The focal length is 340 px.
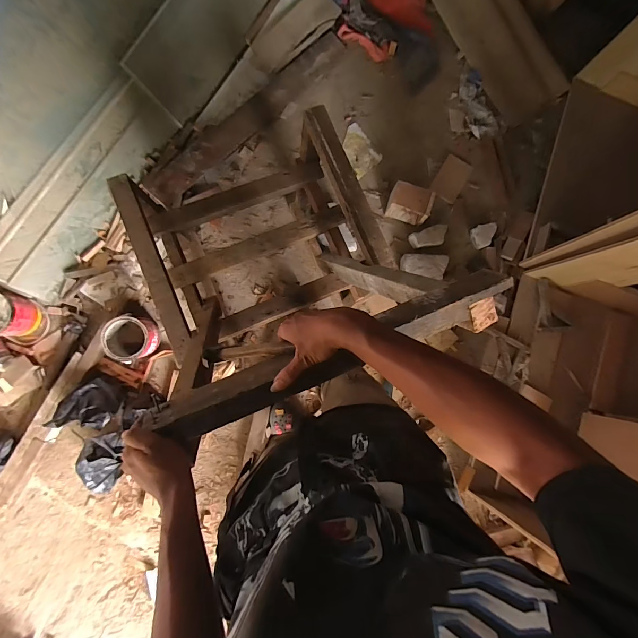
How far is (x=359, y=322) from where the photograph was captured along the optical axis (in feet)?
1.300

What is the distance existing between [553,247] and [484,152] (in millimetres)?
524

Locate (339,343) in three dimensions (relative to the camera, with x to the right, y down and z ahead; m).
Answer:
(0.025, 0.029, 0.411)

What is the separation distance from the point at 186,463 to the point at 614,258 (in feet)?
4.672

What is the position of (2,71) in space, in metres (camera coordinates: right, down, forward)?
(-0.893, -0.699, 0.961)

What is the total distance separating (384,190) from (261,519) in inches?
53.74

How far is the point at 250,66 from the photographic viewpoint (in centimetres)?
144.3

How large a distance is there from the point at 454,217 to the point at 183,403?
4.463ft

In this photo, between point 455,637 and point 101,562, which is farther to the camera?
point 101,562

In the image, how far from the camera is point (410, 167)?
1479mm

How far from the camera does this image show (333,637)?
0.211 m

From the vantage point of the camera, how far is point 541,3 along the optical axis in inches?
58.82

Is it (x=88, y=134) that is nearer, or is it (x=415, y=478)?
(x=415, y=478)

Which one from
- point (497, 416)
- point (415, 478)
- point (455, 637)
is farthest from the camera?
point (415, 478)

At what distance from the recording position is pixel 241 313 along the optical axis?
994mm

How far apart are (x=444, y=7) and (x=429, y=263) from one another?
4.008 ft

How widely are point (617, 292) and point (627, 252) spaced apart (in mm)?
201

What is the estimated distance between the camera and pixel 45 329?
4.238 ft

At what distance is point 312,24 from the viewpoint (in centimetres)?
145.4

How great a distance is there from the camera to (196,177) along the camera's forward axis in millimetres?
1358

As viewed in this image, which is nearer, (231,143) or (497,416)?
(497,416)

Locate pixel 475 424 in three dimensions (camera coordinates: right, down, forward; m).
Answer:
(0.148, 0.100, 0.322)

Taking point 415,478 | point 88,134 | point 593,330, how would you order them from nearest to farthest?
point 415,478 → point 88,134 → point 593,330
